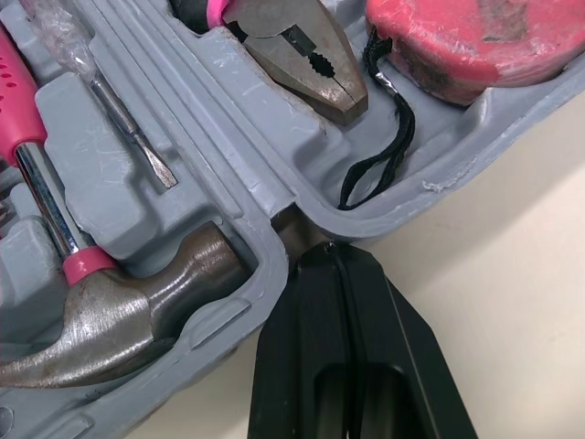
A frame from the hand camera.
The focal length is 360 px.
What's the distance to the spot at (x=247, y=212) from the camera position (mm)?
91 millimetres.
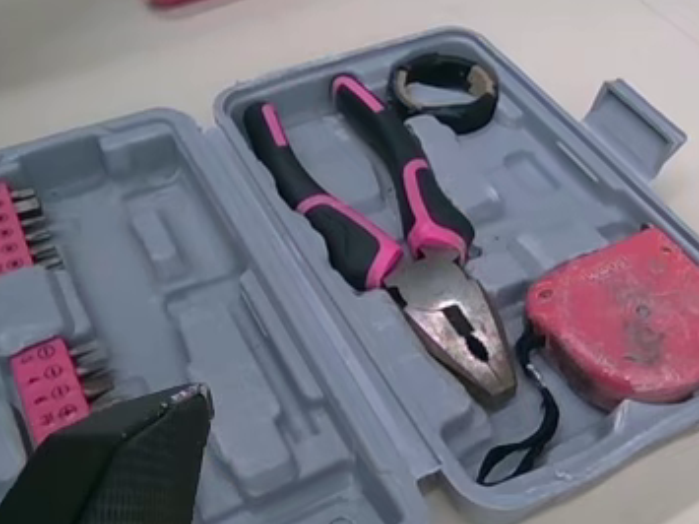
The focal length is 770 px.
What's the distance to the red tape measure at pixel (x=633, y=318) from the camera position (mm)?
229 millimetres.
